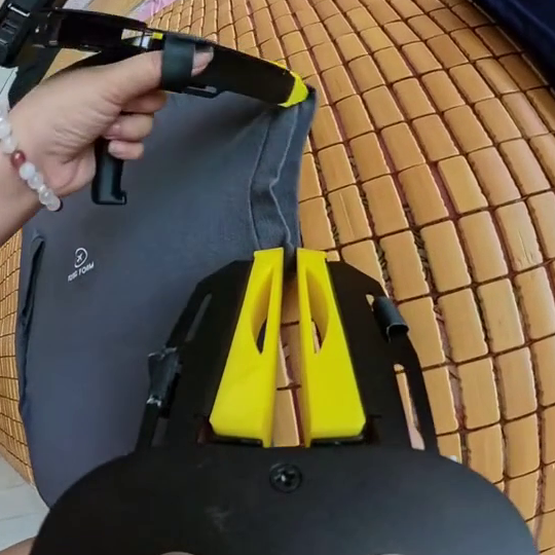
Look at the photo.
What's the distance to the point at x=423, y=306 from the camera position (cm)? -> I'd estimate 17.1 centimeters.
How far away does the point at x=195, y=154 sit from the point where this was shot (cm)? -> Somewhere near 27.1 centimeters.
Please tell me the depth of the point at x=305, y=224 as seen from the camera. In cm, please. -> 21.4 centimeters or so.
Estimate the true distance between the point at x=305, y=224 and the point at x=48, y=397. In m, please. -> Looks like 0.453 meters.
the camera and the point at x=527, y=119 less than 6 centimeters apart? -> Nope
